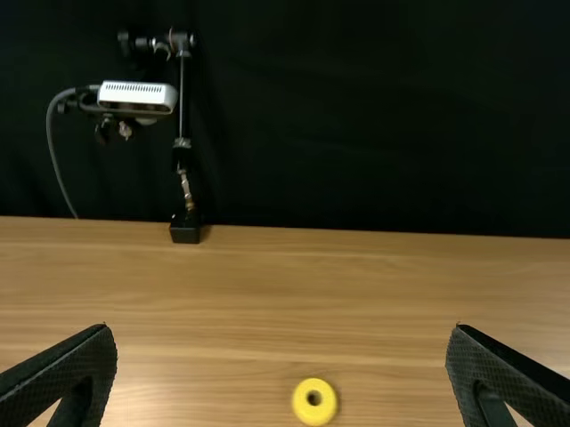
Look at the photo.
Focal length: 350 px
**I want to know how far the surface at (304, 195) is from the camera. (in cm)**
70.0 centimeters

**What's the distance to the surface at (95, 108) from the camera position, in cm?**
38.7 centimeters

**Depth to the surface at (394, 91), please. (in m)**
0.556 meters

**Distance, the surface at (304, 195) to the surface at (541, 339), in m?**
0.437 meters

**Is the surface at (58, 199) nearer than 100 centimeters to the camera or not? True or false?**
True

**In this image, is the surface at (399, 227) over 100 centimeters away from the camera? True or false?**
False

